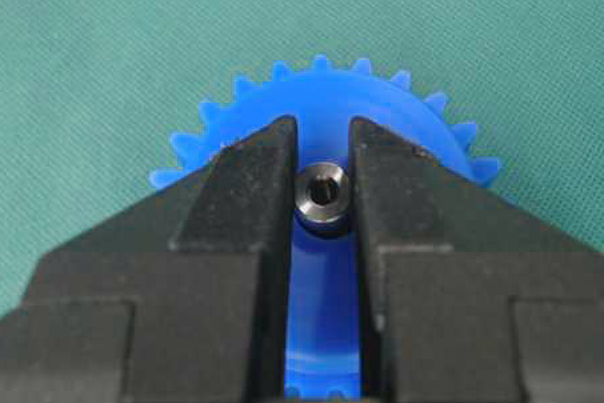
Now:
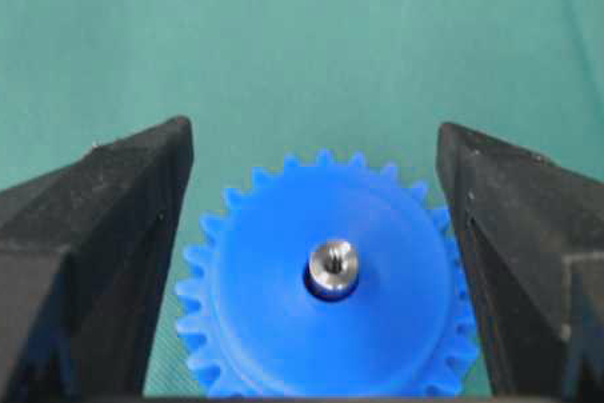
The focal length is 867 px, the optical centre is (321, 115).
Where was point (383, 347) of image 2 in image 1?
hidden
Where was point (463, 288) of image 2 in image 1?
hidden
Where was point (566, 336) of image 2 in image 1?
on the gripper
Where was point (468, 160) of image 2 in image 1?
on the gripper
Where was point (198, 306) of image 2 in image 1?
hidden
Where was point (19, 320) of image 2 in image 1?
on the gripper
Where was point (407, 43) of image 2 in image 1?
out of view
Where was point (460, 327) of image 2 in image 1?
hidden
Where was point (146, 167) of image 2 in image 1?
on the gripper
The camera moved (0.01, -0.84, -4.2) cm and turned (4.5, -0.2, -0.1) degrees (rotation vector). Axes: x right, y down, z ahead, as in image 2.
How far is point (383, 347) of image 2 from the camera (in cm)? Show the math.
Match in image 1: hidden, so can't triangulate
Depth by eye ≈ 20.2 cm
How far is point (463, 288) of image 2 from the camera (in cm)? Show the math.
Match in image 1: hidden, so can't triangulate
Depth by eye ≈ 22.1 cm
